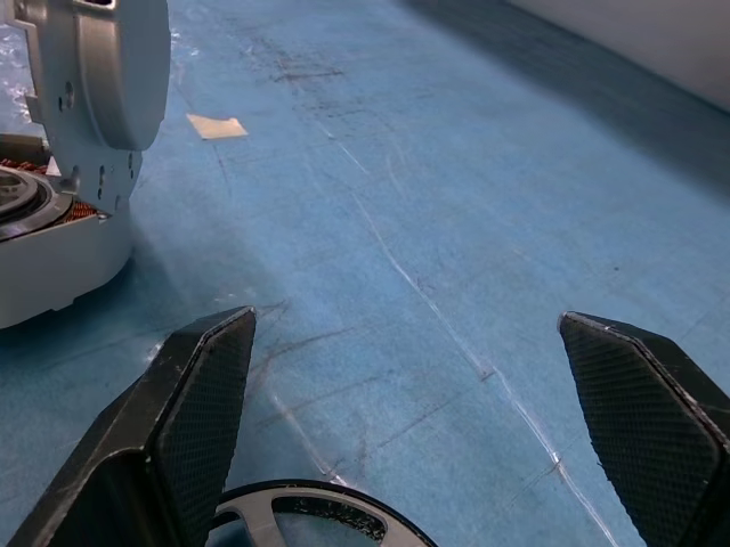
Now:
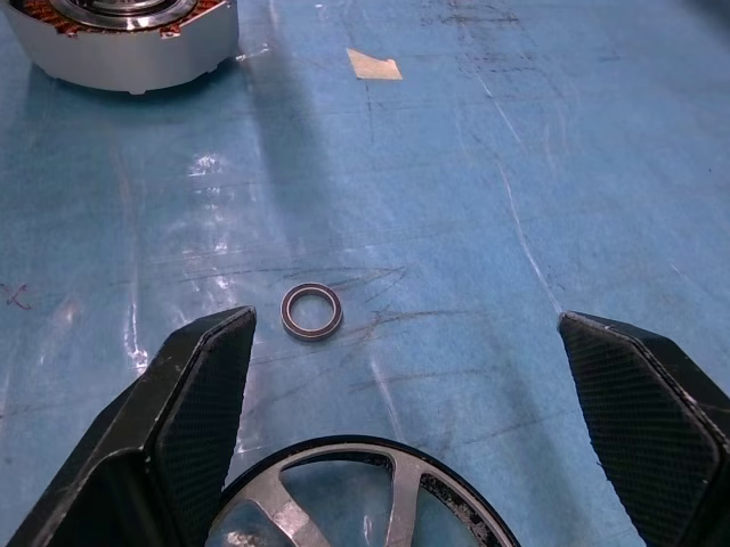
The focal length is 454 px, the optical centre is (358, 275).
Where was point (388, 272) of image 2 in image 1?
[271, 309]
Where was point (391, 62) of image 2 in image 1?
[234, 120]
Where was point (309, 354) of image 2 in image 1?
hidden
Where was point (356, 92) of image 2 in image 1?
[205, 152]
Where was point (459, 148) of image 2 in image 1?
[314, 186]
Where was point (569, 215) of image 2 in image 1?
[423, 226]
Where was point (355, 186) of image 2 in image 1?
[221, 237]
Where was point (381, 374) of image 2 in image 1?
[285, 405]
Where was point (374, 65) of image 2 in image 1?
[218, 125]
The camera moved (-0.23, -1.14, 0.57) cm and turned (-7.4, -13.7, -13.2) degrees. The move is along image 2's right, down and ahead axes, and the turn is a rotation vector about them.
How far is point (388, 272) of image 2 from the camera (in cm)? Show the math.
Match in image 1: (271, 309)
Lens distortion: small
With the camera's turn undone = (271, 309) rotated by (7.4, 13.7, 13.2) degrees = (381, 242)
Shift in y = 242 − 272 = -30 px
Pixels from centre = 242 − 275 = -33 px
Depth = (focal length × move down − pixels from centre × move ahead) ÷ shift = (454 × (-1.14) − (-33) × 0.57) ÷ (-30) = (-517.56 − (-18.81)) ÷ (-30) = -498.75 ÷ (-30) = 16.6 cm
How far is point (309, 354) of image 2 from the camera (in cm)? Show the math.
Match in image 1: hidden, so can't triangulate
Depth ≈ 14.4 cm
